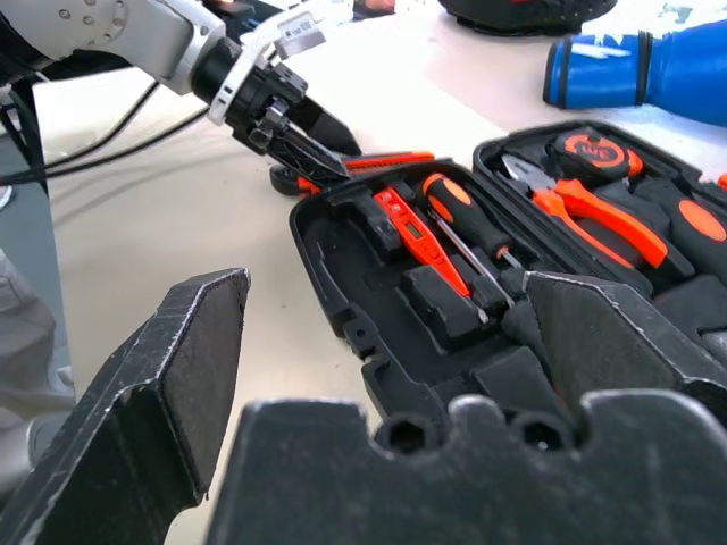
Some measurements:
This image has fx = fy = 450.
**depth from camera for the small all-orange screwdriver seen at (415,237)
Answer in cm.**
27.9

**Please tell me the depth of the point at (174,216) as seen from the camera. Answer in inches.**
12.8

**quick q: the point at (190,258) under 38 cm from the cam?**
Yes.

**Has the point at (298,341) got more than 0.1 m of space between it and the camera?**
Yes.

